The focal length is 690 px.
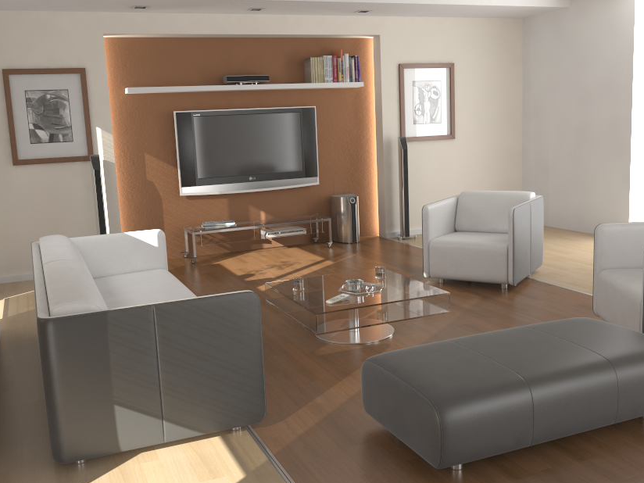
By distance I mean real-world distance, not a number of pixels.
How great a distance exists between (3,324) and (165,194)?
101 inches

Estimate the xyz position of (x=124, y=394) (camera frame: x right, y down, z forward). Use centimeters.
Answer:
(-81, 63, 284)

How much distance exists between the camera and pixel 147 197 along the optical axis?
285 inches

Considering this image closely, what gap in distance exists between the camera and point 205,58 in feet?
23.9

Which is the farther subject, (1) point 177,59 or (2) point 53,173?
(1) point 177,59

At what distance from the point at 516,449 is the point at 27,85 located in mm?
5514

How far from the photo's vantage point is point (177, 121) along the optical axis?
7.17 m

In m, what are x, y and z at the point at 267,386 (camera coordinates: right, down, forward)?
(-0.29, 0.77, 3.68)

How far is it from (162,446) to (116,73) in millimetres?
4898

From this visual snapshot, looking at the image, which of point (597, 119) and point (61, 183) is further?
point (597, 119)

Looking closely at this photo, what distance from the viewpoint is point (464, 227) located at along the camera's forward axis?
20.0 ft

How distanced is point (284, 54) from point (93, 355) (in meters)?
5.48

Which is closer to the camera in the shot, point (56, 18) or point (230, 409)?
point (230, 409)

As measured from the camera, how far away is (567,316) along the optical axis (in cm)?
472

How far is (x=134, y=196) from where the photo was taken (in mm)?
7184

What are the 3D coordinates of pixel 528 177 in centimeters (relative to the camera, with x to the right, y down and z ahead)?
(258, -80, 870)

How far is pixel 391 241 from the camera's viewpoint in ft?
26.0

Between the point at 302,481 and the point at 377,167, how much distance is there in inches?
229

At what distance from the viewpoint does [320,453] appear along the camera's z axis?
9.54ft

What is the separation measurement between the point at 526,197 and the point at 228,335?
12.1ft

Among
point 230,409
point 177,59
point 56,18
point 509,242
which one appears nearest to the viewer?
point 230,409

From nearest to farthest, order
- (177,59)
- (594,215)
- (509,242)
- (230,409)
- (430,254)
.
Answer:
(230,409), (509,242), (430,254), (177,59), (594,215)

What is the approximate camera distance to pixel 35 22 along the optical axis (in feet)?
20.9
